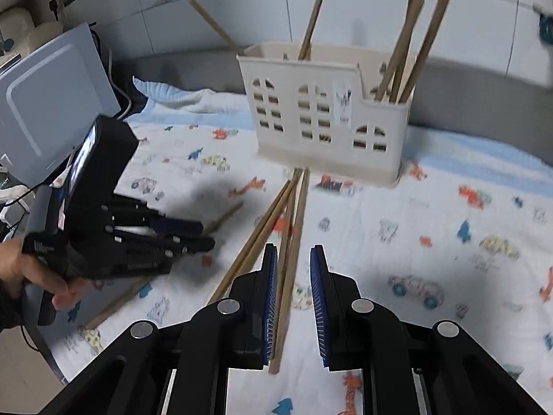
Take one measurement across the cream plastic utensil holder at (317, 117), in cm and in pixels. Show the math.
Physical size ~ 14.9 cm
Edges: (309, 167), (330, 45)
Size in the image = sqrt((330 - 309)**2 + (167 - 45)**2) = 124 px
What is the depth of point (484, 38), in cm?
27.6
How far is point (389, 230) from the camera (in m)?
0.276
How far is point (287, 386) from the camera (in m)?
0.180
